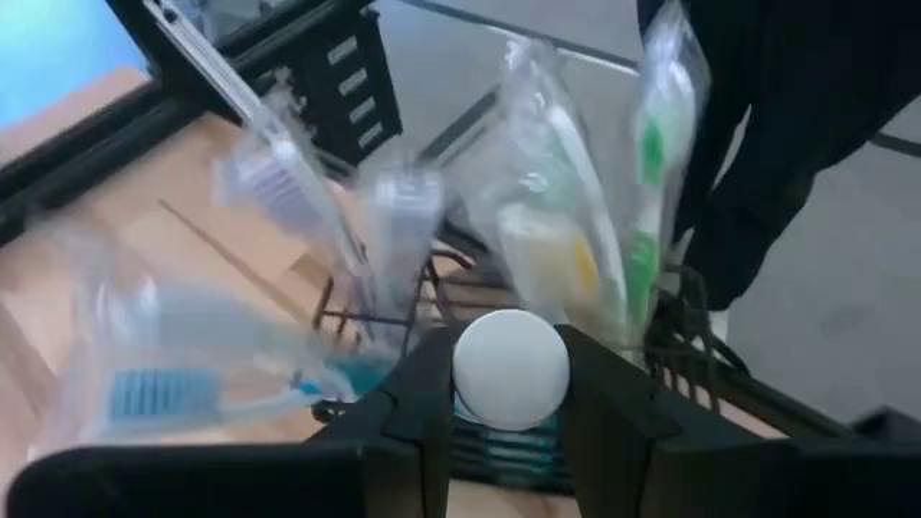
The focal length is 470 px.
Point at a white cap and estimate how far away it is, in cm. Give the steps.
Pixel: (510, 350)
Edge pixels: (511, 310), (511, 430)
Size in pixels = 430 − 310 = 120 px
Real size ≈ 2.3 cm
Distance = focal length × real size ÷ size in pixels = 470 × 2.3 ÷ 120 = 9.0 cm
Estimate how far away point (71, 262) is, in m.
0.368
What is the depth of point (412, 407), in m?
0.067
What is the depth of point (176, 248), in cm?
36.5
